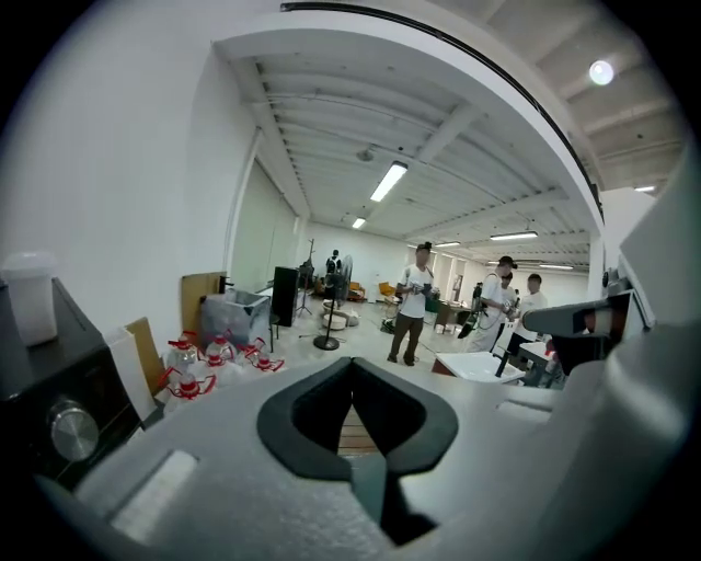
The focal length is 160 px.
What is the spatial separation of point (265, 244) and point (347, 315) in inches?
84.85

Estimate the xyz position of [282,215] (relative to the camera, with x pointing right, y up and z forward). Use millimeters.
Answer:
(-1512, 1455, 3524)

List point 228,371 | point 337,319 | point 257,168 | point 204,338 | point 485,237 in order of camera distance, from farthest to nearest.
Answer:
point 485,237 → point 337,319 → point 257,168 → point 204,338 → point 228,371

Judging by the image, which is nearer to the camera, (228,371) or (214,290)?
(228,371)

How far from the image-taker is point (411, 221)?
4.484 meters

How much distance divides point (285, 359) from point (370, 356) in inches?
48.72

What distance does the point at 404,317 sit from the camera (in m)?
2.118

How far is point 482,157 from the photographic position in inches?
54.86

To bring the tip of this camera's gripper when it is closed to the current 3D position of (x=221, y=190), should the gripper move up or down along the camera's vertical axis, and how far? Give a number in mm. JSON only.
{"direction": "up", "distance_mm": 875}

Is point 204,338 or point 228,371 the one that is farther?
point 204,338

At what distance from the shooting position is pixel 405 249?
5.123 metres

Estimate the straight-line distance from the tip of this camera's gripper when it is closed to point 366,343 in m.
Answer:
2.893

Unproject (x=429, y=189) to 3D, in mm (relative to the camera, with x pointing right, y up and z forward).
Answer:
(1440, 1580, 2539)

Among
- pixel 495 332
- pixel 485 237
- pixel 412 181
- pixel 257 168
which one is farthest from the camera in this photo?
pixel 485 237

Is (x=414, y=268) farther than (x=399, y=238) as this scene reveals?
No

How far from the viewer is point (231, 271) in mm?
1938

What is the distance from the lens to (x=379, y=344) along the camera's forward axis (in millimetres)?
2823

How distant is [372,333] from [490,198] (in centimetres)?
336.1

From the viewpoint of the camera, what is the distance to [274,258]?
11.786 ft

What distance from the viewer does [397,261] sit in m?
5.157

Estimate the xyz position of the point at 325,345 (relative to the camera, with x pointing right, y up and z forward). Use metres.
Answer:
(-0.334, -1.013, 2.384)

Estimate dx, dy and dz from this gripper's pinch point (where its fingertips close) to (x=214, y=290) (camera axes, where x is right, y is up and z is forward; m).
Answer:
(-1.288, -0.065, 1.224)

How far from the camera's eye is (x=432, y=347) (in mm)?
2921

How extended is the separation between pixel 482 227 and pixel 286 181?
4.591 meters

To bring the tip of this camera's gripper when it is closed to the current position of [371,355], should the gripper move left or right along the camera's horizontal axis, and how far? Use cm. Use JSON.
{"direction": "right", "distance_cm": 35.4}

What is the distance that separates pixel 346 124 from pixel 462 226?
336.1cm

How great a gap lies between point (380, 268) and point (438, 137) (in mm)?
4035
